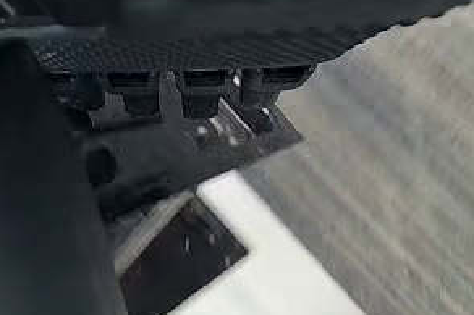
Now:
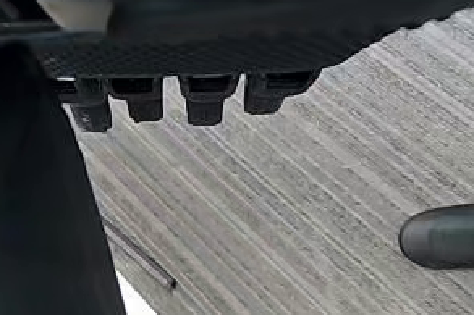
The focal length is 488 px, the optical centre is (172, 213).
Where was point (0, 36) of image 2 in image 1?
on the gripper
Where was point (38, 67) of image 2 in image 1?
on the gripper
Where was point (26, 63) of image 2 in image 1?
on the gripper
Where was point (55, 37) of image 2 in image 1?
on the gripper
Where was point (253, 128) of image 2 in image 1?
out of view
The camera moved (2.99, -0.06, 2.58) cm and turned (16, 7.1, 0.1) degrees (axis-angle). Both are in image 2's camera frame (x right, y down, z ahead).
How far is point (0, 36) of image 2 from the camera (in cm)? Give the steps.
Match in image 1: it moves with the camera, so can't triangulate
Depth by eye ~ 5.5 cm
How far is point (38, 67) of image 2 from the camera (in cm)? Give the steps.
Match in image 1: it moves with the camera, so can't triangulate
Depth by eye ~ 5.8 cm
